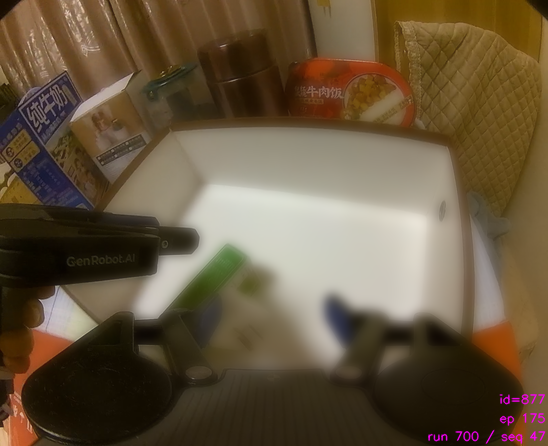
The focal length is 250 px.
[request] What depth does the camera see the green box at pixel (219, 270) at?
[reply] Approximately 22.8 cm.
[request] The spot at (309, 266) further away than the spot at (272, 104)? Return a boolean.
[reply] False
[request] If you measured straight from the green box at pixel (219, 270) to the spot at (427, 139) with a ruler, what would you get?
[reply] Approximately 23.0 cm.
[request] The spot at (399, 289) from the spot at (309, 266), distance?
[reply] Approximately 10.1 cm.
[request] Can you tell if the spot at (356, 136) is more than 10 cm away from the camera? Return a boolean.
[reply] True
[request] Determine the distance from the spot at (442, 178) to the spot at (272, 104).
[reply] Approximately 26.5 cm.
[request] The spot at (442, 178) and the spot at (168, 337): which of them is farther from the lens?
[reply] The spot at (442, 178).
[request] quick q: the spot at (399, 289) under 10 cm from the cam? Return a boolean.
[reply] False
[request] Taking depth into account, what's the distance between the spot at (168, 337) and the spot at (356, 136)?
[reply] Approximately 23.2 cm.
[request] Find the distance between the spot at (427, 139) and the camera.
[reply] Approximately 19.5 cm.
